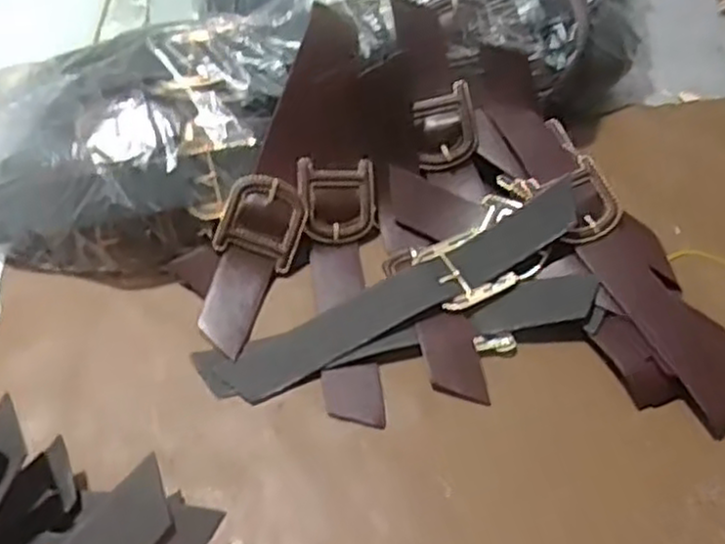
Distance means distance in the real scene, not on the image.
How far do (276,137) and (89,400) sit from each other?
182 mm

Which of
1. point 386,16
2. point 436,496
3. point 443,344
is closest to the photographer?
point 436,496

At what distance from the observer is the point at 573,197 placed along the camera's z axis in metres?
0.448

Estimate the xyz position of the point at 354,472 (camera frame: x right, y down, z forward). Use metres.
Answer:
(-0.004, 0.102, 0.383)

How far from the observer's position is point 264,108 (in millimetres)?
450

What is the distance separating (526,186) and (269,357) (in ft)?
0.614

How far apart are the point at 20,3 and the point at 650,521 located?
2.017ft

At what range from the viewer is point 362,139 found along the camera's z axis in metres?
0.468

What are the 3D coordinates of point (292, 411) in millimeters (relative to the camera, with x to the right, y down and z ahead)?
(-37, 74, 402)

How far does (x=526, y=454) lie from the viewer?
387mm

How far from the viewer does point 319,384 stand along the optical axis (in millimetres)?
409

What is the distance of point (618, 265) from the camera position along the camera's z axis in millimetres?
439

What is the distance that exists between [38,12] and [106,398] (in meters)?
0.395

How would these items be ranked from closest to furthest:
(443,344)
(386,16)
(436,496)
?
(436,496) < (443,344) < (386,16)

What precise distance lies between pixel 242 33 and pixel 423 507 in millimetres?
302

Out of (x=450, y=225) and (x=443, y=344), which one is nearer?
(x=443, y=344)

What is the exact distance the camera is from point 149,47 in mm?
463

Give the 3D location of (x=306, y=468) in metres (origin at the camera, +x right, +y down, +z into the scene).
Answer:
(-0.029, 0.100, 0.385)

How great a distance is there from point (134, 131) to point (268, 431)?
0.185 meters

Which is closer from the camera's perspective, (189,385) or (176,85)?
(189,385)

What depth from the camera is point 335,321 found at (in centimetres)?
42.7

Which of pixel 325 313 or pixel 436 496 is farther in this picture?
pixel 325 313

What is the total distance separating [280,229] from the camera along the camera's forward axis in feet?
1.478
